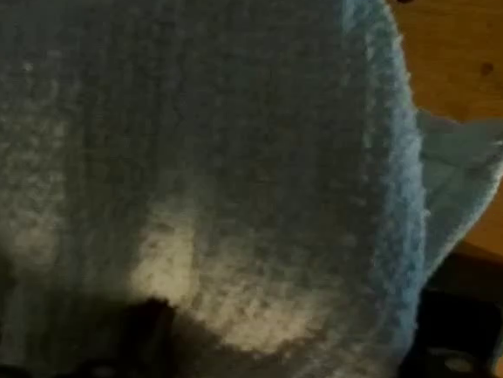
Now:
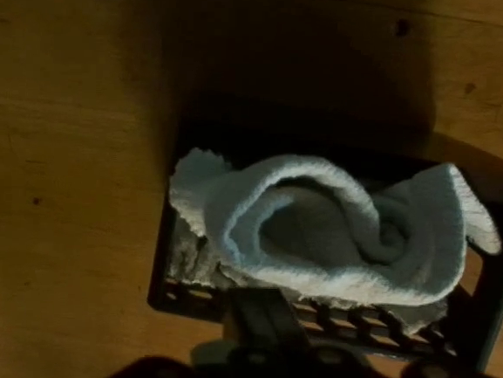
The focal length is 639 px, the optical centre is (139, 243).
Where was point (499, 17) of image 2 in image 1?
out of view
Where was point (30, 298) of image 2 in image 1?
out of view
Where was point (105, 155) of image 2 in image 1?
hidden
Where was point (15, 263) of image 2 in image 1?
out of view
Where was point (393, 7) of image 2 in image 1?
out of view
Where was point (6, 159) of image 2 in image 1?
out of view
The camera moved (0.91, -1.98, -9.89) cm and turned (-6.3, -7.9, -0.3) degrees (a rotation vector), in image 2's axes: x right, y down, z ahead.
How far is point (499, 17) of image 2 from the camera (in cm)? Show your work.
In image 1: out of view, so can't triangulate
Estimated depth ≈ 32.8 cm
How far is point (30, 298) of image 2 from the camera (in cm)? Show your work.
In image 1: out of view, so can't triangulate
Estimated depth ≈ 41.3 cm
